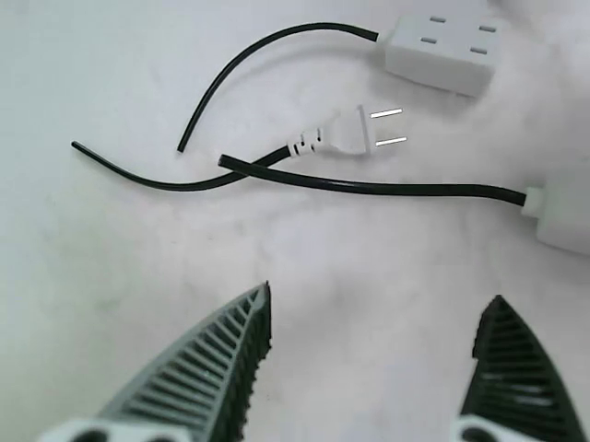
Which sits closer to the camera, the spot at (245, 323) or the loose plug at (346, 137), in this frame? the spot at (245, 323)
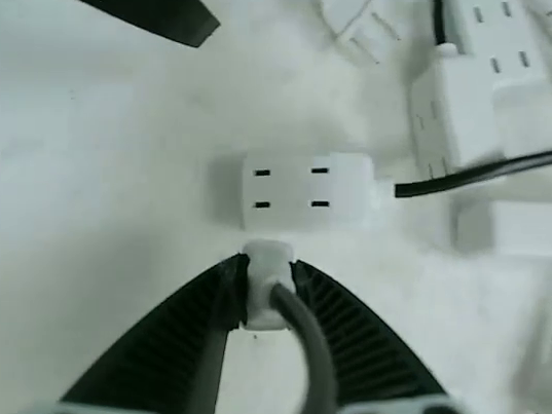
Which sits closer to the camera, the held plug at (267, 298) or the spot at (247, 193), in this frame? the held plug at (267, 298)
